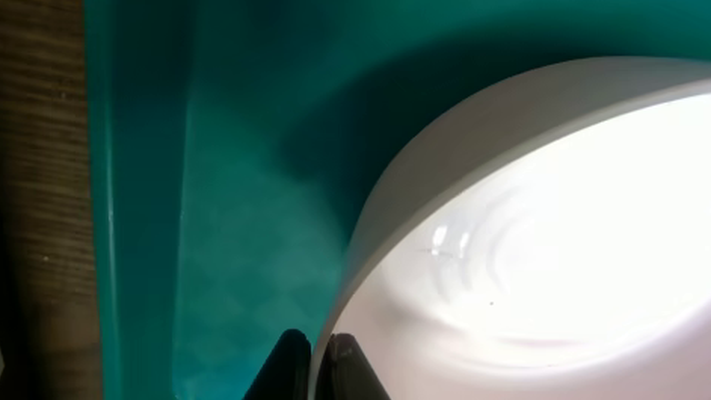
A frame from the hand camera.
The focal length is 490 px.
Prompt: Please tell me the depth of point (598, 30) as seen from the camera. No need to be exact. Answer in a sentence.
Response: From the viewpoint of this photo, point (598, 30) is 10 centimeters away.

Prompt: I want to know how far point (254, 311) is from point (29, 325). No need to be exact. Answer in a sentence.
Response: The estimated distance from point (29, 325) to point (254, 311) is 7 centimeters.

Prompt: distance from camera to point (141, 26)? No need to be exact. Answer in a sentence.
Response: In camera coordinates, point (141, 26) has a depth of 9 centimeters.

Prompt: How much distance separates the camera from point (29, 325)? No need to be exact. Answer in a sentence.
Response: The distance between the camera and point (29, 325) comes out to 14 centimeters.

